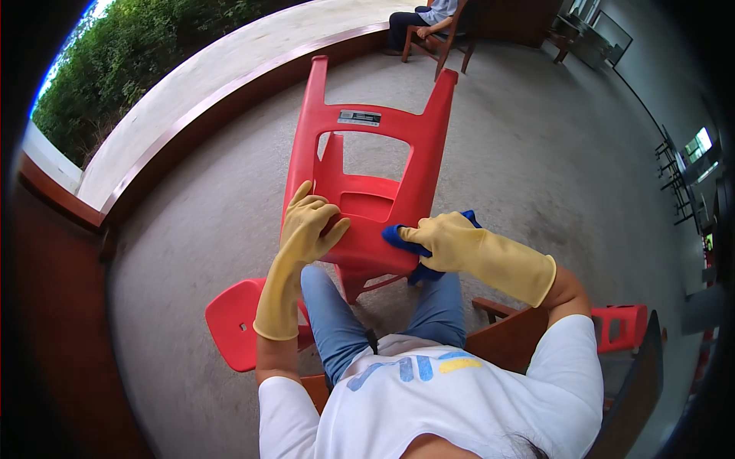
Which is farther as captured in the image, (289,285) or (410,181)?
(410,181)

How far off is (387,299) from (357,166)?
79.1 centimetres

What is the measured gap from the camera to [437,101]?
1.419 ft

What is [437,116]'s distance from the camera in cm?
43.1

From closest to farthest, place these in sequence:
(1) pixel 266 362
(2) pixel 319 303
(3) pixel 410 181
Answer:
(1) pixel 266 362, (3) pixel 410 181, (2) pixel 319 303

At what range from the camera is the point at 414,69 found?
1.82 m

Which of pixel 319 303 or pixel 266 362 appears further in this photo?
pixel 319 303

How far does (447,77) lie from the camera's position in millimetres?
446

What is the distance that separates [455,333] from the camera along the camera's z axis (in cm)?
58.0

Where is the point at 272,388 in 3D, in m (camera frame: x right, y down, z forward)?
(-0.148, 0.229, 0.263)

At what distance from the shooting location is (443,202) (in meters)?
1.31

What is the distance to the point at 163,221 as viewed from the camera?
4.160 ft

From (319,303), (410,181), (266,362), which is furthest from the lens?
(319,303)

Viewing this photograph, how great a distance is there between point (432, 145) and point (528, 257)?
26.8 centimetres

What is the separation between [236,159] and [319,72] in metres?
1.31

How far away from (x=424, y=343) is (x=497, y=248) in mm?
284

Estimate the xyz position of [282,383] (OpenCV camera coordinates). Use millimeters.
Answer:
(-134, 222, 272)

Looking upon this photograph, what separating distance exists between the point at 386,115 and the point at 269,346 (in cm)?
47.1

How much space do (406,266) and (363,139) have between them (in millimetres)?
1253

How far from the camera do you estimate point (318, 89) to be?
1.475 feet

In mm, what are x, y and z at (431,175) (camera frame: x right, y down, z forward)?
(111, -108, 433)

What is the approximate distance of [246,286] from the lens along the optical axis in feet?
2.21
